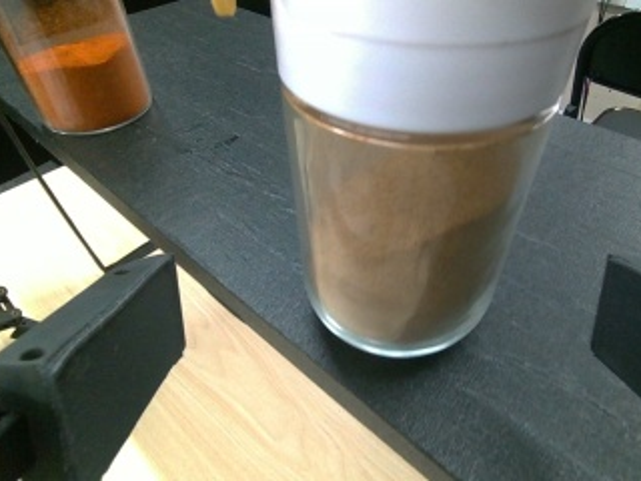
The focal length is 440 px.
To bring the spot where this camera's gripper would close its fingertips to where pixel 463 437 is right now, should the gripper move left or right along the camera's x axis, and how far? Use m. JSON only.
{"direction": "right", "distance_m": 0.023}

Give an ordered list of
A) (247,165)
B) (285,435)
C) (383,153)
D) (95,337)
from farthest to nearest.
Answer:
(285,435), (247,165), (383,153), (95,337)

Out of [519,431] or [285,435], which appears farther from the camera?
[285,435]

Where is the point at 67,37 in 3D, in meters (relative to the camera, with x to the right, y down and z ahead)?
(-0.120, -0.096, 0.213)

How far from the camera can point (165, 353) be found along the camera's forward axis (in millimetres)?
87

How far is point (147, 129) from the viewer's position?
24.1 centimetres

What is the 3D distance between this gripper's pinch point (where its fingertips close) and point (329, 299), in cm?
2.4

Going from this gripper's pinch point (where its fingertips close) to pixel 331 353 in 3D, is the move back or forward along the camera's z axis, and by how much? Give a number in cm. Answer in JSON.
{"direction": "forward", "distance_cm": 2.5}

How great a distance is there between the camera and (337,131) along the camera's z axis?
0.09 m

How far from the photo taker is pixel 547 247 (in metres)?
0.17

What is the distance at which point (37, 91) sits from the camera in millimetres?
229

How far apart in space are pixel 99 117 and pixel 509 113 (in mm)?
220

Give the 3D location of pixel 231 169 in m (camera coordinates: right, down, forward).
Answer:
(-0.042, -0.034, 0.211)

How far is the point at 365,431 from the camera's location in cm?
31.8

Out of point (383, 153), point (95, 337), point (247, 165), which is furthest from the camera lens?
point (247, 165)

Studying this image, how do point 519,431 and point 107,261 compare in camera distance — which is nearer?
point 519,431

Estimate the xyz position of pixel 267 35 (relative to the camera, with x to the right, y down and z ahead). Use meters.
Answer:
(-0.041, -0.159, 0.340)

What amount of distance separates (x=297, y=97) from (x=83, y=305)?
0.06 metres

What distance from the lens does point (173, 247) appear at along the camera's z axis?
180mm

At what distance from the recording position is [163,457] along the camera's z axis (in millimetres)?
315

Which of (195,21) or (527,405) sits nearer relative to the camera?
(527,405)

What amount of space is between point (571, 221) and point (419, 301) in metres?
0.10

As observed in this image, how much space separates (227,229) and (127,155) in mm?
82

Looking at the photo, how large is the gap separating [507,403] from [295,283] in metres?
0.08

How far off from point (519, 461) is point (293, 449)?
23.3 centimetres

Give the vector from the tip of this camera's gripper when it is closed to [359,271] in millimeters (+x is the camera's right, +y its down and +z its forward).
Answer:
(-6, 2, 2)

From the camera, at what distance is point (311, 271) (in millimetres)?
130
